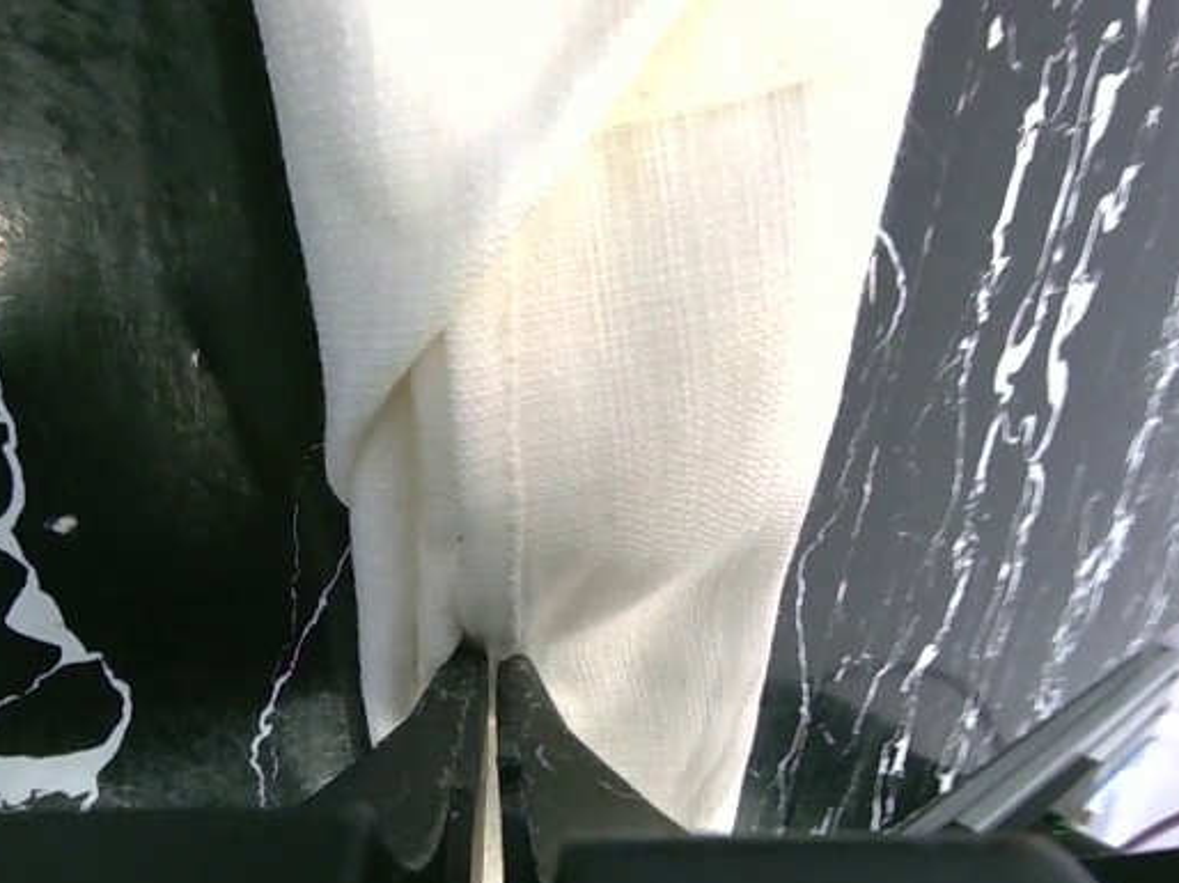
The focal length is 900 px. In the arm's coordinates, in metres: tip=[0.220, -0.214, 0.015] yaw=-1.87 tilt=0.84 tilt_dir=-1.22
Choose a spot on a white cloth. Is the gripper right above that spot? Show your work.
White cloth: at (586, 216)
Spot straight below the gripper: (458, 653)
Offset right in the image: about 0.011 m
Offset up in the image: about 0.072 m
Image right, in the arm's axes = (cos(yaw), sin(yaw)) = (cos(-1.87), sin(-1.87)) = (-0.295, -0.956)
Image up, in the arm's axes = (-sin(yaw), cos(yaw)) = (0.956, -0.295)
Move = offset right * image right + offset up * image up = 0.011 * (-0.295, -0.956) + 0.072 * (0.956, -0.295) = (0.066, -0.032) m
New position = tip + move = (0.220, -0.214) + (0.066, -0.032) = (0.286, -0.246) m
Distance to move = sqrt(0.066^2 + (-0.032)^2) = 0.073 m
Lined up (within 0.02 m)? 0.073 >= 0.02, so no
